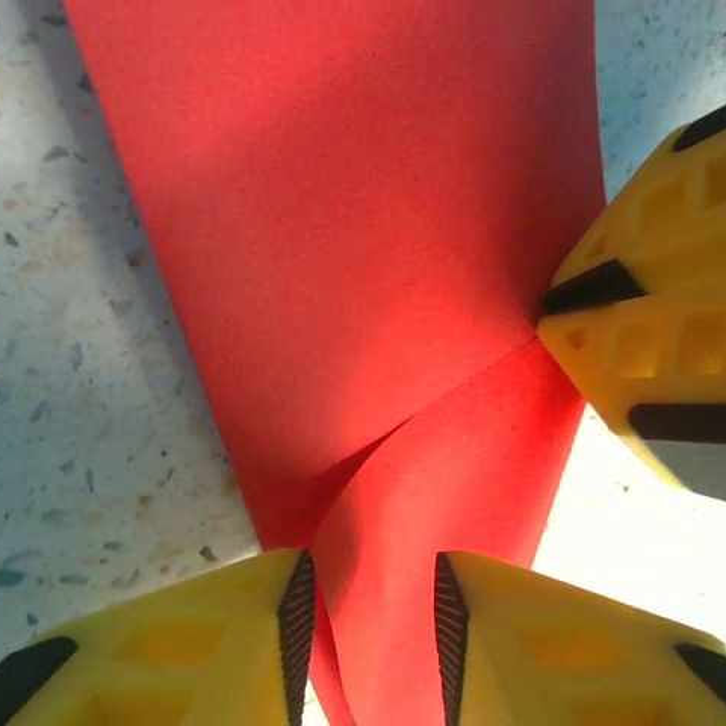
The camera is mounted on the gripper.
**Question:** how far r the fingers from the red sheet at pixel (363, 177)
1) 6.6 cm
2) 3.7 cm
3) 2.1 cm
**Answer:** 1)

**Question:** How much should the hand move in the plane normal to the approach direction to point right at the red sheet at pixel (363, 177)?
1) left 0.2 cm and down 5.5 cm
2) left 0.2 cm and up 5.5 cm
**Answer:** 2)

